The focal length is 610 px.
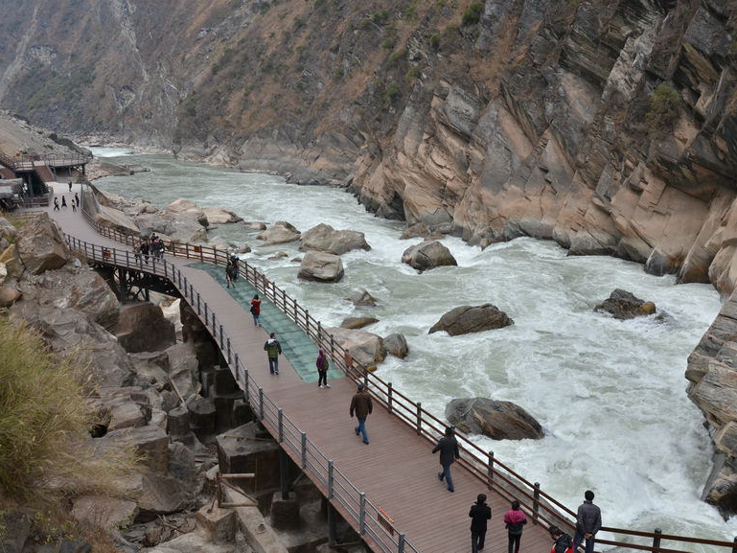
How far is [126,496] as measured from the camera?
11.9m

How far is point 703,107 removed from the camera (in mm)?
29774

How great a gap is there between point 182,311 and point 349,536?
50.1 ft

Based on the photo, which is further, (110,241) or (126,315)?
(110,241)

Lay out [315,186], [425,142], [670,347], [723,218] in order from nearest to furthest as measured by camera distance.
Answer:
[670,347], [723,218], [425,142], [315,186]

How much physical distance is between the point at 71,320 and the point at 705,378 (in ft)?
62.9

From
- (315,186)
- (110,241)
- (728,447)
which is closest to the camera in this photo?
(728,447)

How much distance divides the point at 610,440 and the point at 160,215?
44006 millimetres

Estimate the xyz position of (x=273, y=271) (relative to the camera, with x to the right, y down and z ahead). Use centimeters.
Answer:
(-563, -29, 3601)

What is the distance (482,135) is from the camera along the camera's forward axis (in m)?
47.2

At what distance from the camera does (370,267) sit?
3704 cm

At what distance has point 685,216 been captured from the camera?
3176cm

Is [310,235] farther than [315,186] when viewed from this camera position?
No

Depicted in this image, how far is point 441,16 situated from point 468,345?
4544 cm

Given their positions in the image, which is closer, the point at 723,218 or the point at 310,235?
the point at 723,218

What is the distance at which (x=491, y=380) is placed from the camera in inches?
846

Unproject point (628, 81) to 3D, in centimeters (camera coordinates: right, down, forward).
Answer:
(1545, -1158, 3648)

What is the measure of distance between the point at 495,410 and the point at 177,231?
34.5 meters

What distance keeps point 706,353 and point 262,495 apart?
12.4 metres

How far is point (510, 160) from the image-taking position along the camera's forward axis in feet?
147

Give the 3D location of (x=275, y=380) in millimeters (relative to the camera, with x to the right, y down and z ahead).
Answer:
(-2626, 2923, 17146)

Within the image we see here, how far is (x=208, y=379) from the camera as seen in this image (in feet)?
68.7

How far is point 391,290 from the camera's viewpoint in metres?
32.3
